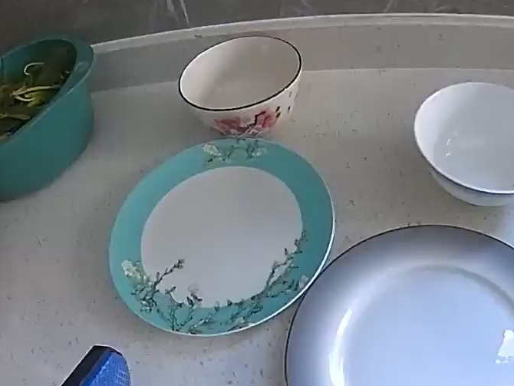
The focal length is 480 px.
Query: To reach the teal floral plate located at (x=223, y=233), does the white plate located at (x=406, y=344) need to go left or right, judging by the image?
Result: Left
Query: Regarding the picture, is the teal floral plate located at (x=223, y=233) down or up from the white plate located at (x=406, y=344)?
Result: Up
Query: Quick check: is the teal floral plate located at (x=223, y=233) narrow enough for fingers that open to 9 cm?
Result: No
